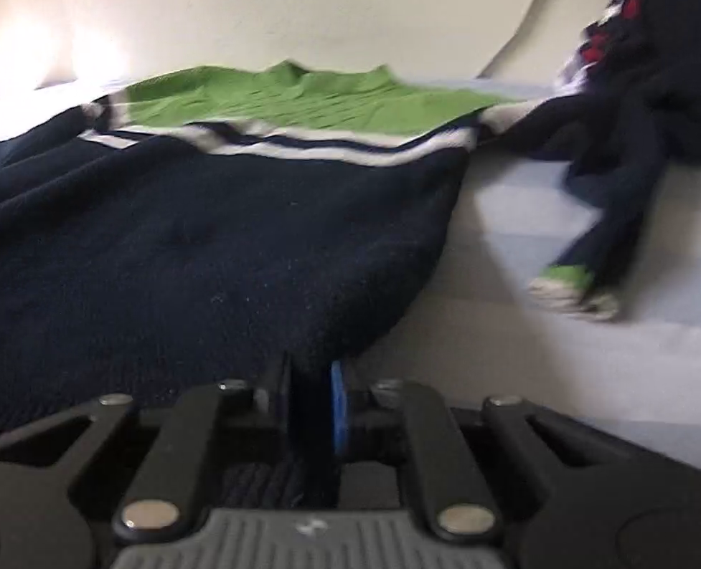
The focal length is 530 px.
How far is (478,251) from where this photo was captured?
280 millimetres

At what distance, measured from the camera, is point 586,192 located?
0.998 ft

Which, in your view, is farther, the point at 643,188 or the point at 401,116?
the point at 401,116

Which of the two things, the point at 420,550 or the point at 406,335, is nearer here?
the point at 420,550

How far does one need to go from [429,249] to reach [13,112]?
0.704m

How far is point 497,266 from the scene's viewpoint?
0.268 meters

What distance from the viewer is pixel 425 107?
0.450 metres

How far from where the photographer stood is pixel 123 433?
76 millimetres

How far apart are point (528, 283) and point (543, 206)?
8.4cm

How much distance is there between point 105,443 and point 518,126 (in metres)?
0.346

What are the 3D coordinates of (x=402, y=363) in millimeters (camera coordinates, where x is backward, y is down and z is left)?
(-218, 33, -22)

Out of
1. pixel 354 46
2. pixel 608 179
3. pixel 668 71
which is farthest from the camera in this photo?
pixel 354 46

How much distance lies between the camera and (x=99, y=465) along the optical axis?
67 mm

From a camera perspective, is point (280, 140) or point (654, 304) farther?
point (280, 140)

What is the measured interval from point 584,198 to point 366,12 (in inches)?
16.52

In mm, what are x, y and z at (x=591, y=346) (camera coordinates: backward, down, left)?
(-216, 29, -106)

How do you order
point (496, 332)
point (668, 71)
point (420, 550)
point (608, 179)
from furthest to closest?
1. point (668, 71)
2. point (608, 179)
3. point (496, 332)
4. point (420, 550)

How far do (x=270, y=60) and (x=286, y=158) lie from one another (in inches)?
14.36

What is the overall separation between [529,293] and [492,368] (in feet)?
0.178

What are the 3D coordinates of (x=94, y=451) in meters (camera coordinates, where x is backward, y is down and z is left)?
(-0.067, 0.025, 0.036)

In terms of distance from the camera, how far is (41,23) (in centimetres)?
69.6

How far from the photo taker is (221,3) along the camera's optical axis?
0.627 metres

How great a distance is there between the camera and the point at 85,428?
0.255ft
